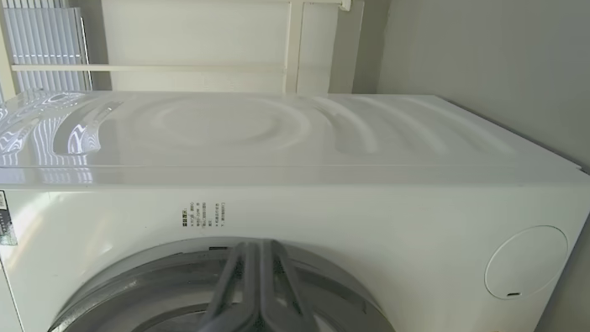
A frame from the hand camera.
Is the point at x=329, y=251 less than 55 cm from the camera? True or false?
true
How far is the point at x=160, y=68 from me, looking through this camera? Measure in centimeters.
112.3
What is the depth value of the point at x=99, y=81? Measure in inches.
43.8
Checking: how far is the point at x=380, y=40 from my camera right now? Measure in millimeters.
1062
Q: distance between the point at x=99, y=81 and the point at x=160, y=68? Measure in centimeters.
18.0
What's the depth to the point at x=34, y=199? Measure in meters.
0.353
